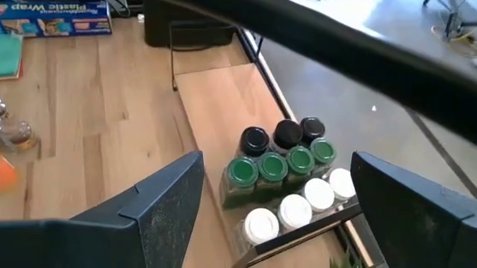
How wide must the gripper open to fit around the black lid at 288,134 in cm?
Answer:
For the black lid at 288,134, the width is 4.1 cm.
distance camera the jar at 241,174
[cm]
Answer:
From the viewpoint of this photo, the jar at 241,174 is 38.3 cm away.
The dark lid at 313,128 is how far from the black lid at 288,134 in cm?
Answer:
The real-world distance between the black lid at 288,134 and the dark lid at 313,128 is approximately 4.9 cm.
